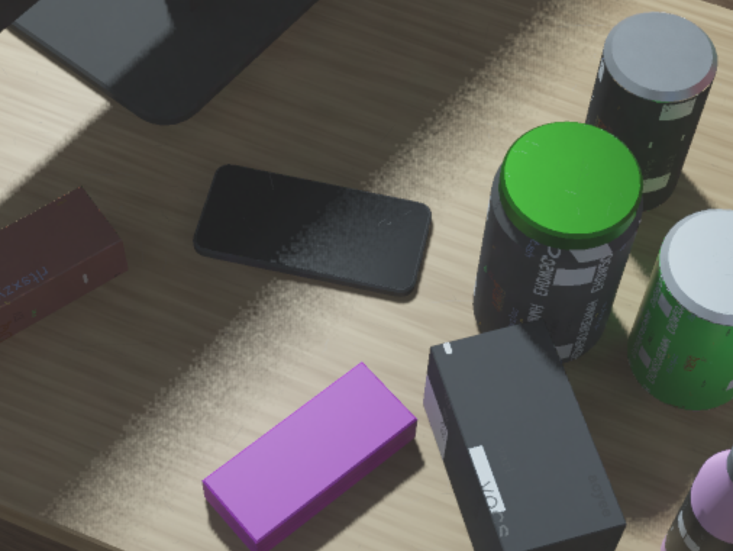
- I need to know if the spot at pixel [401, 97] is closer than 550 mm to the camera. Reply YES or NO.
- NO
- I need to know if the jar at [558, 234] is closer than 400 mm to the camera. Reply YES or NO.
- NO
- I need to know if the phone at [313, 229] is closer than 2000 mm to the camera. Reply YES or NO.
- YES
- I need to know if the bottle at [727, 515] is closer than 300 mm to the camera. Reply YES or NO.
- NO
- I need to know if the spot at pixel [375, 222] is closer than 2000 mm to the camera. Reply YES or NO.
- YES
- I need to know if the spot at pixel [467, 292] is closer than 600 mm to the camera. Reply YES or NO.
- NO
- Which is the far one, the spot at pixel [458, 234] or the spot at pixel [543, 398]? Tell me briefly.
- The spot at pixel [458, 234] is the more distant one.
